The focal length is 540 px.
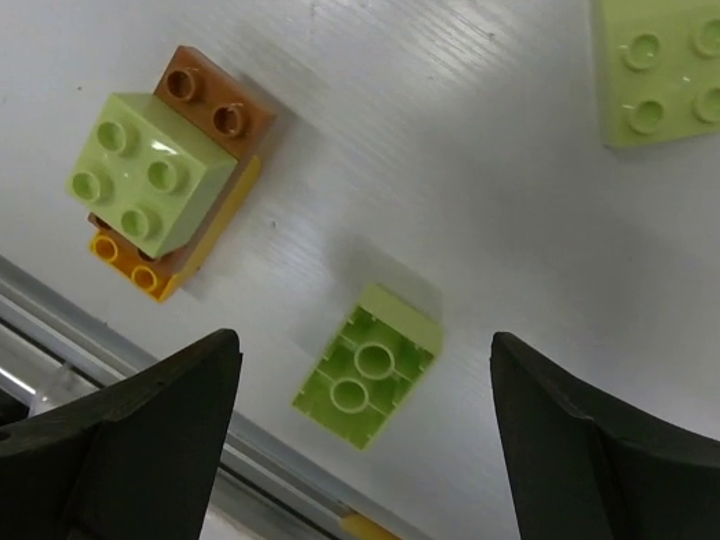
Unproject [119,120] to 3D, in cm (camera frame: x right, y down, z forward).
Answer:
(-6.0, -3.7, 13.8)

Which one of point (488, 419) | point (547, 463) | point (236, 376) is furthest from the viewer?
point (488, 419)

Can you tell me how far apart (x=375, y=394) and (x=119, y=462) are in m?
0.105

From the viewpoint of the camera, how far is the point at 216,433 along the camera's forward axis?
0.429 feet

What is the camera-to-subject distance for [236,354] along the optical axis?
148 mm

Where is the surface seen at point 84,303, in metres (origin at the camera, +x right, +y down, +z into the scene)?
(-0.109, 0.013, 0.218)

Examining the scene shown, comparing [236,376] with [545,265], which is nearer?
[236,376]

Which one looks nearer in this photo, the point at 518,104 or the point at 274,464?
the point at 518,104

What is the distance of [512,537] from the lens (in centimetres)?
20.8

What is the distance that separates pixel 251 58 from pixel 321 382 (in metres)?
0.108

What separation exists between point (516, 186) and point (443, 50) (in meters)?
0.047

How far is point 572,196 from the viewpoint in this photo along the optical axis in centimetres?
16.6

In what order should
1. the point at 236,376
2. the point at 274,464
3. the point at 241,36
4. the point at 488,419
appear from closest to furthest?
the point at 236,376
the point at 241,36
the point at 488,419
the point at 274,464

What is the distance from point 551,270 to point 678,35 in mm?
75

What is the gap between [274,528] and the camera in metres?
0.231

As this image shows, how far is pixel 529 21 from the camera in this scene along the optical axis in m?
0.154

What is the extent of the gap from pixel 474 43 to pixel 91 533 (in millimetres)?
151

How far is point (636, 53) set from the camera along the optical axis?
0.134 m

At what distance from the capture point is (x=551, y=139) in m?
0.162

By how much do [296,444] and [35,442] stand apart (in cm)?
15.2

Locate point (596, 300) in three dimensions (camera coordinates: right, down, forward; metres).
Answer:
(0.078, 0.010, 0.173)

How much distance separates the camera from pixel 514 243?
17.4cm

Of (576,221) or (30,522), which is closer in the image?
(30,522)
